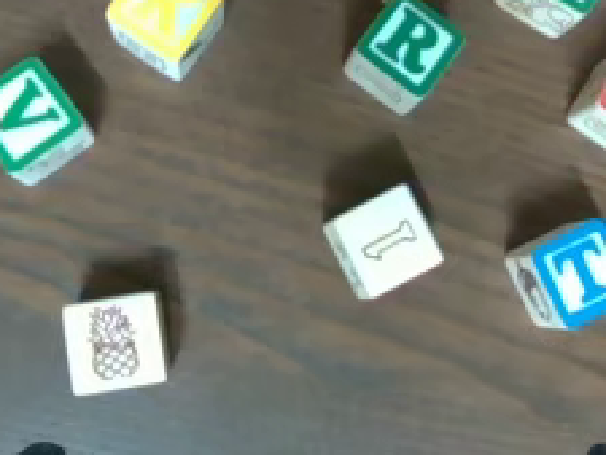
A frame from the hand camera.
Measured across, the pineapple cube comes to 3.2 cm.
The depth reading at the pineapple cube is 28.6 cm.
